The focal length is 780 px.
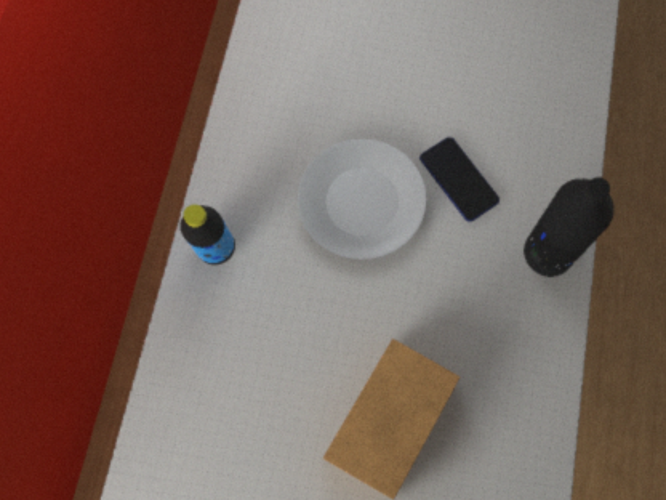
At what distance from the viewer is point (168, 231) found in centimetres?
203.7

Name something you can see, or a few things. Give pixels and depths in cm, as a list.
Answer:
- bottle (569, 226): 105.1 cm
- box (391, 419): 115.9 cm
- phone (460, 178): 132.3 cm
- plate (362, 199): 132.5 cm

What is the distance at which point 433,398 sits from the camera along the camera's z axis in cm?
116.3

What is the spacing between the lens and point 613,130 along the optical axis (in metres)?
2.058

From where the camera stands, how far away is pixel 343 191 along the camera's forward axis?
133.1 centimetres

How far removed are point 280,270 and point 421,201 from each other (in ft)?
0.845

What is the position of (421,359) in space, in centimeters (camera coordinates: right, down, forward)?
(13.5, 16.6, 118.0)

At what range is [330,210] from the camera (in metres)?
1.323

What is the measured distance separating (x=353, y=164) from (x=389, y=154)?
65 mm

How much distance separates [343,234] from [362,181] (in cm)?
10.0

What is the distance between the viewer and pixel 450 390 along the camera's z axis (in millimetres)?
1165

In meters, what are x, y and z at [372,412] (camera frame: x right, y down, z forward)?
(0.059, 0.239, 1.163)

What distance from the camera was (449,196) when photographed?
131.6cm

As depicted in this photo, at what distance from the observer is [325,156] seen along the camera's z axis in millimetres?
1334
